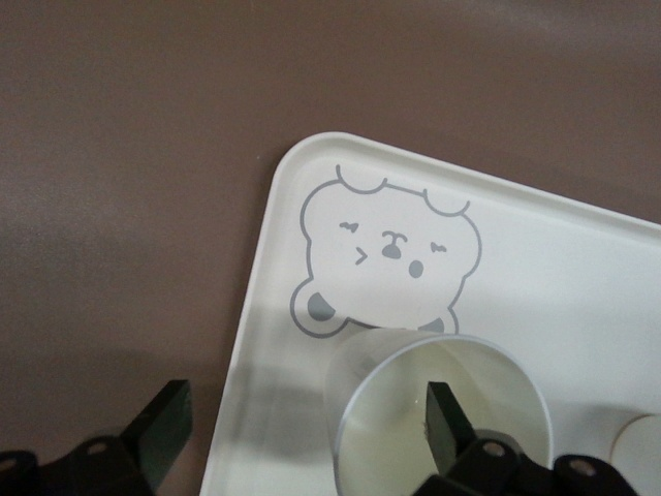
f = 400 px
Input: Say the depth of the spot at column 412, row 45. Answer in cm. Just the number.
Output: 22.6
Input: If I'm looking through this camera, how far away is the spot at column 314, row 394 in cm? Just the number.
Output: 20.4
Input: Quick one: depth of the spot at column 618, row 177 in cm? Just the number.
Output: 24.8
Input: Could you estimate how much farther the spot at column 539, row 302 is from the camera than the spot at column 145, row 394 in cm? Just the number.
Output: 3.9
Input: Please compute the straight-line distance between the spot at column 314, row 394 and the spot at column 217, row 435. Answer in cm. Just the number.
Output: 5.0
Input: Would you say the spot at column 473, row 332 or the spot at column 217, row 435 is farther from the camera?
Output: spot at column 473, row 332
